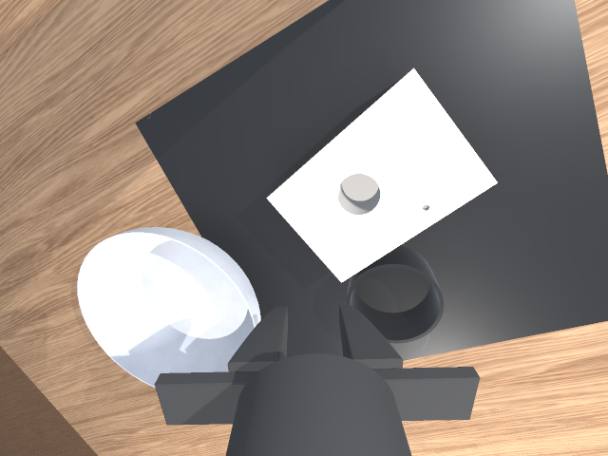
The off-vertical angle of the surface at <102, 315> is 15°.
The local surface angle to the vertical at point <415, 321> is 2°.
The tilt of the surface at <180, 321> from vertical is 90°.
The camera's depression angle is 66°.
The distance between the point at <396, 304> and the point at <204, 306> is 0.211 m.
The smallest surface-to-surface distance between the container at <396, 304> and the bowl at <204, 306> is 0.082 m.
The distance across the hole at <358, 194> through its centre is 0.031 m.
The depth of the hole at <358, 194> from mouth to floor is 0.037 m.
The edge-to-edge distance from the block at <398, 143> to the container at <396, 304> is 0.005 m.
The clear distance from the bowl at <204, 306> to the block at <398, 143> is 0.069 m.
